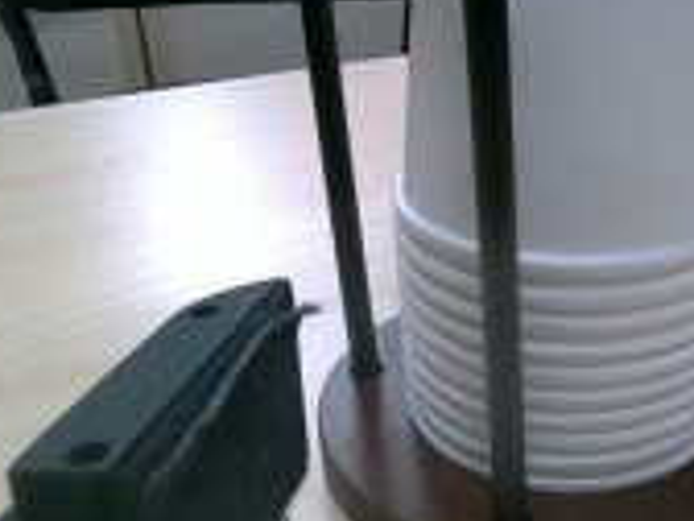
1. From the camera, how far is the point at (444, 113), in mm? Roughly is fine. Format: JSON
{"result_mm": 162}
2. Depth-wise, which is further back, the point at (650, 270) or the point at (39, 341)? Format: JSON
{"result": "point at (39, 341)"}
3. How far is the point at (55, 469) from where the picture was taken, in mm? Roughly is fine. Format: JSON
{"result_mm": 68}
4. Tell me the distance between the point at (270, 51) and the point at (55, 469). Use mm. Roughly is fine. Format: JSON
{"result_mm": 1605}
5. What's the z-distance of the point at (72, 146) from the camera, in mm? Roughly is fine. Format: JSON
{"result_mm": 438}
